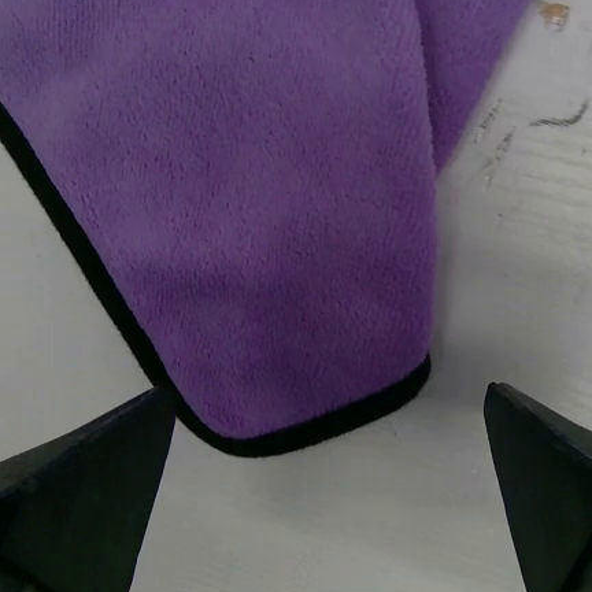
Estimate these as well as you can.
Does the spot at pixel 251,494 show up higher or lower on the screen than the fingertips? lower
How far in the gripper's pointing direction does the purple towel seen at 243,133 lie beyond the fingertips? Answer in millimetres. 70 mm
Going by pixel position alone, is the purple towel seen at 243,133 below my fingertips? no
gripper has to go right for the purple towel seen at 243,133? no
